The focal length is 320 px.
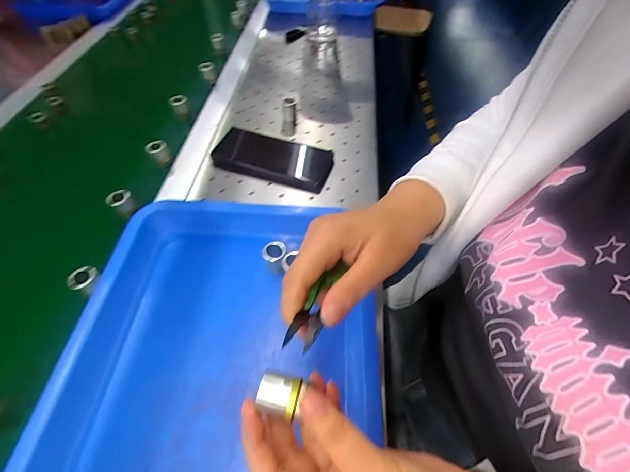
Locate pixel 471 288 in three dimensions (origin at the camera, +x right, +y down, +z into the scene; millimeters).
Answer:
(118, 40, 243)

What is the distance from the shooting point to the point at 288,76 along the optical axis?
1.966ft

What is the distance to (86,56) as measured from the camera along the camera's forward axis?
741mm

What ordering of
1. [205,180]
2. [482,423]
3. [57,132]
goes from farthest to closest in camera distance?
1. [57,132]
2. [205,180]
3. [482,423]

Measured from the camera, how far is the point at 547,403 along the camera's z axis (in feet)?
0.550

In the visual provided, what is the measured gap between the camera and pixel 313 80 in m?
0.602

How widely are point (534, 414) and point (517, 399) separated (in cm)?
1.0

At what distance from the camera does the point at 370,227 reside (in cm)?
21.1

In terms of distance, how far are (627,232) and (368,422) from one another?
0.210 m

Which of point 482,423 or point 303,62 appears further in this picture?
point 303,62

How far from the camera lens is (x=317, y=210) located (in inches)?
14.30

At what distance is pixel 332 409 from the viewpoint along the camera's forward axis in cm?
16.9

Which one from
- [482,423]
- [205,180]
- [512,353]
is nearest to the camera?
[512,353]

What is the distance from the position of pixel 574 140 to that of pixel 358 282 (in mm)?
145

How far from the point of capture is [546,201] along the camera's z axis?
193 millimetres

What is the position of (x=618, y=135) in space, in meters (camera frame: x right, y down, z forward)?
(0.157, -0.052, 0.166)

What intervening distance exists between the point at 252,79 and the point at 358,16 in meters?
0.369

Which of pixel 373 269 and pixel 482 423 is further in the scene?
pixel 482 423

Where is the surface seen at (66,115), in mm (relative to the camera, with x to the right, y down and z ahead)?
(-431, -210, 556)

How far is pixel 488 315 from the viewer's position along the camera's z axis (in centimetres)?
20.8

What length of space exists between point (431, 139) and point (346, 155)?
4.435 feet

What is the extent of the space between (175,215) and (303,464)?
276mm

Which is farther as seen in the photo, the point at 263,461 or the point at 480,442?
the point at 480,442
